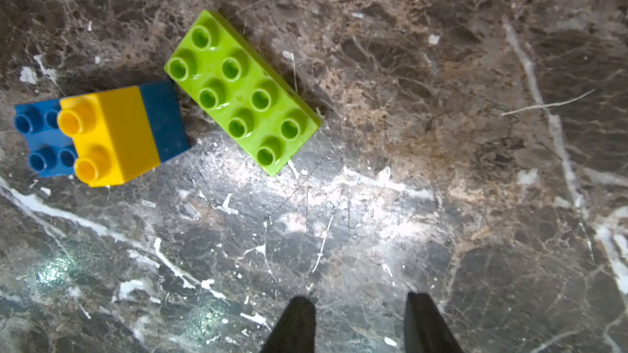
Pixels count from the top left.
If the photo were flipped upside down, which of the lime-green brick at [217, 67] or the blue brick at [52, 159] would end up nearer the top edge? the blue brick
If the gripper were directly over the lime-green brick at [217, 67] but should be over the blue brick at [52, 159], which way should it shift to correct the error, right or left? left
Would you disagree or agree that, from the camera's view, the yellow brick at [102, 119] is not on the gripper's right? agree
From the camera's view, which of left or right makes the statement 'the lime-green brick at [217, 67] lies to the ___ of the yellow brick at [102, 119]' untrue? left
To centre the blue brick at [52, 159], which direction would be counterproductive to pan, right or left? right
